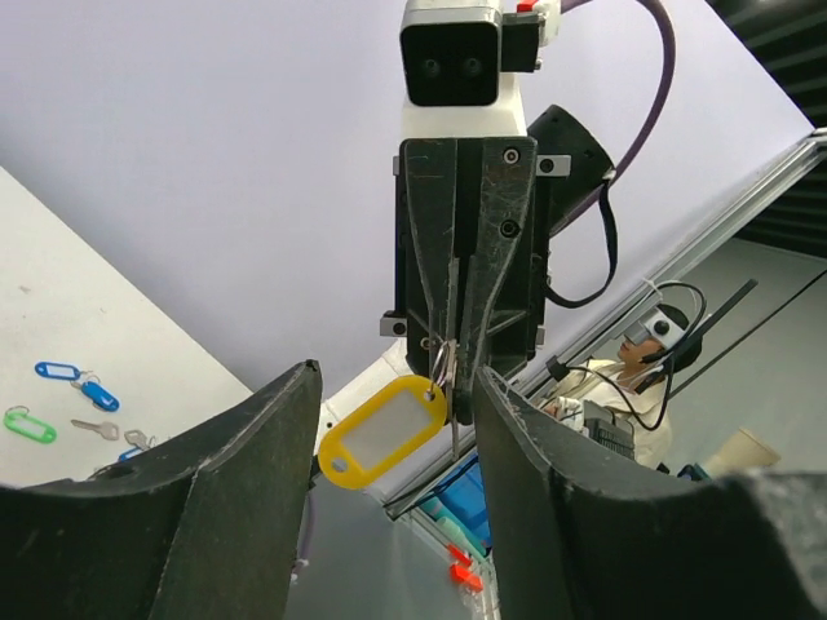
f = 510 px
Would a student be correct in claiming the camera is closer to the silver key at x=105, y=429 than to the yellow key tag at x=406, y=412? no
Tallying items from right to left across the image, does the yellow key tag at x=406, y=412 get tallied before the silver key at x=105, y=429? yes
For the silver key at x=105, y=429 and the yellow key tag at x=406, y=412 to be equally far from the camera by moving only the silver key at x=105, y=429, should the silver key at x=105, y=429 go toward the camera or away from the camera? toward the camera
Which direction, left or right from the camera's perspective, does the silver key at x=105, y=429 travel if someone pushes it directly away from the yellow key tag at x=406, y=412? left
